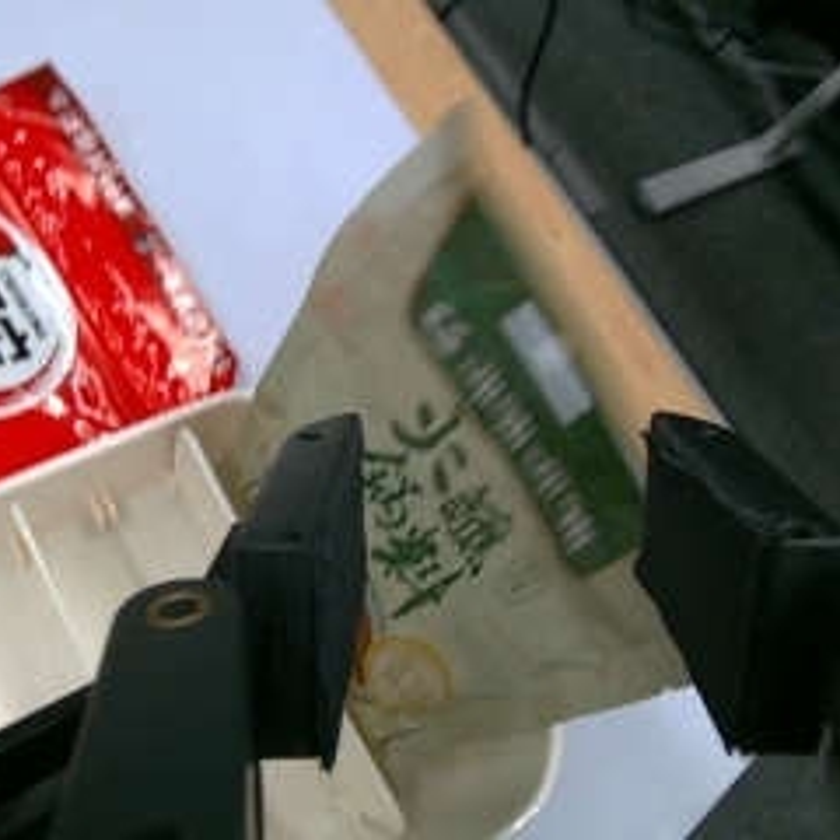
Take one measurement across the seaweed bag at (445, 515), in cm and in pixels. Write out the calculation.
True size ≈ 12.8 cm
Edge pixels: (327, 252), (541, 727)
Size in the image = √((541 − 327)² + (727 − 252)²) = 521 px
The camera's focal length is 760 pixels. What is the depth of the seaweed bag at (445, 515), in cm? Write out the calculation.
Distance = focal length × true size ÷ size in the image = 760 × 12.8 ÷ 521 = 18.7 cm
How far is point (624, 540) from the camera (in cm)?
14.9
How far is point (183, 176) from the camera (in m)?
0.317
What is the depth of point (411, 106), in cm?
38.6
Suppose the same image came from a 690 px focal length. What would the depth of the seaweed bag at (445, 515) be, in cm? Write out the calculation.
Distance = focal length × true size ÷ size in the image = 690 × 12.8 ÷ 521 = 17.0 cm
